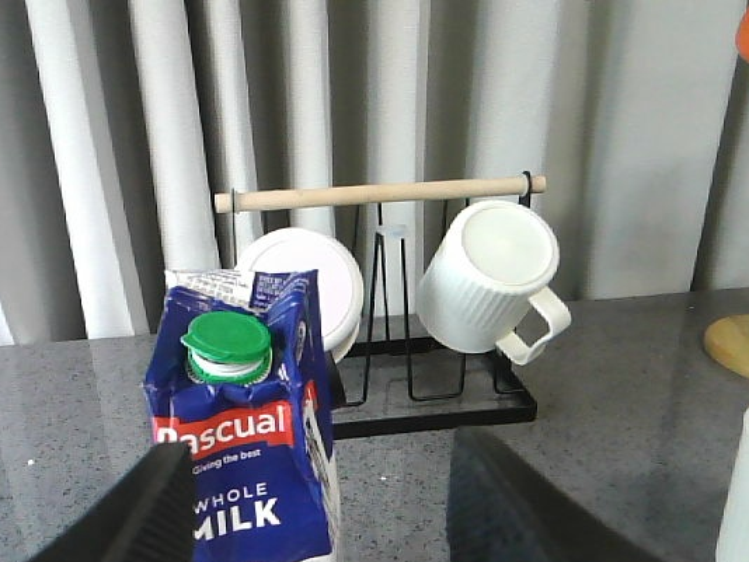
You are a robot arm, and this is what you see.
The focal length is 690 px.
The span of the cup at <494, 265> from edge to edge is 9.7 centimeters.
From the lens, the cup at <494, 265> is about 44.9 centimeters away.
